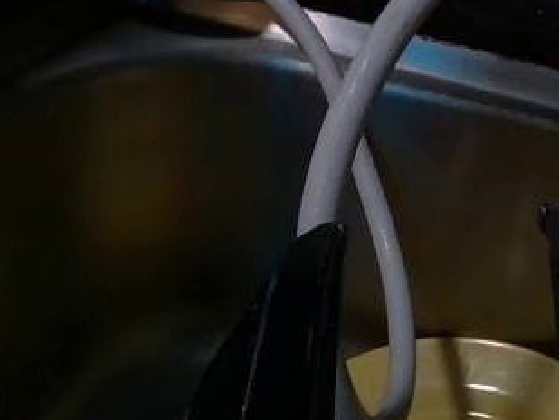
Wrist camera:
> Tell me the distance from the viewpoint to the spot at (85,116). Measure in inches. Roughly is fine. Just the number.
12
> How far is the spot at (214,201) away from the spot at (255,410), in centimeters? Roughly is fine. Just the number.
28
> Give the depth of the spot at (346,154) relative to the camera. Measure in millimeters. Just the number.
186
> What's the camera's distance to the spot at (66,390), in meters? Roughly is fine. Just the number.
0.36
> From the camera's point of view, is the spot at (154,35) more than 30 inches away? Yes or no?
no
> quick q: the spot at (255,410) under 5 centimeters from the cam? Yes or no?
no
